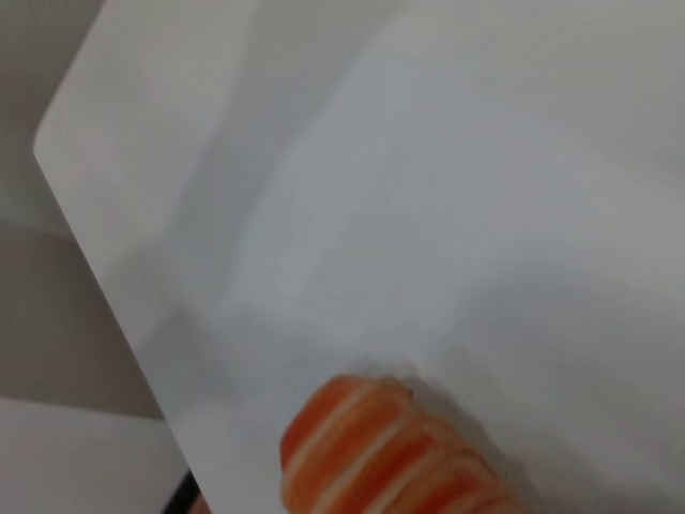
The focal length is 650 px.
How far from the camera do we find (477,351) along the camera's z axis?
239 mm

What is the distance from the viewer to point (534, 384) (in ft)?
0.725

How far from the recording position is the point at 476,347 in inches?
9.43

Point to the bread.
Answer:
(396, 455)

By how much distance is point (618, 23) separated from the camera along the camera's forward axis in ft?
0.762
